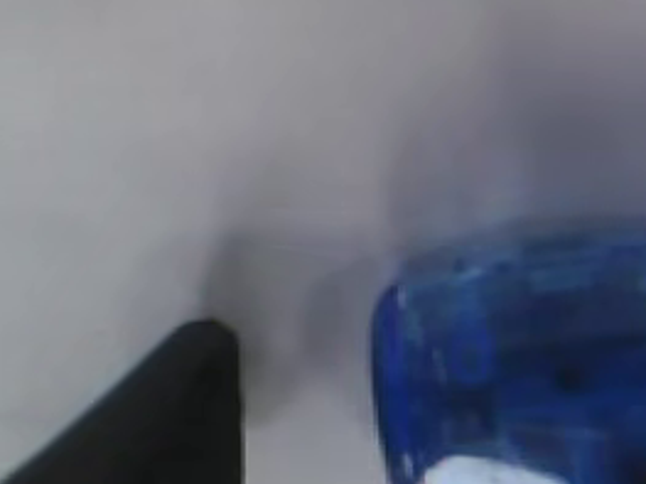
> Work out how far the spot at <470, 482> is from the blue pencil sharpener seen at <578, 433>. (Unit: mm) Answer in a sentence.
The distance separating the spot at <470, 482> and the blue pencil sharpener seen at <578, 433> is roughly 11mm.
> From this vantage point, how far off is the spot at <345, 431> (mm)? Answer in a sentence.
The distance from the camera to the spot at <345, 431> comes out to 133mm.
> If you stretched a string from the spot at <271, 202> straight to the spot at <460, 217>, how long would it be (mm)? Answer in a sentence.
The actual distance between the spot at <271, 202> and the spot at <460, 217> is close to 18mm.
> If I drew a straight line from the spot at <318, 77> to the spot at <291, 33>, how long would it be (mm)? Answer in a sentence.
Between the spot at <318, 77> and the spot at <291, 33>, the distance is 5mm.
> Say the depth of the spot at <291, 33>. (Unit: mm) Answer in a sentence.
The image puts the spot at <291, 33> at a depth of 109mm.
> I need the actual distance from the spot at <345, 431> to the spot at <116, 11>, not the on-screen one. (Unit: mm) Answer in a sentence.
Measured in 3D, the distance from the spot at <345, 431> to the spot at <116, 11> is 51mm.
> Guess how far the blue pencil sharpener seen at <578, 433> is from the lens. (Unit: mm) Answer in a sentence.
Along the camera's viewing axis, the blue pencil sharpener seen at <578, 433> is 107mm out.
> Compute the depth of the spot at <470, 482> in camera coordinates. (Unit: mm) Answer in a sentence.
In this image, the depth of the spot at <470, 482> is roughly 111mm.
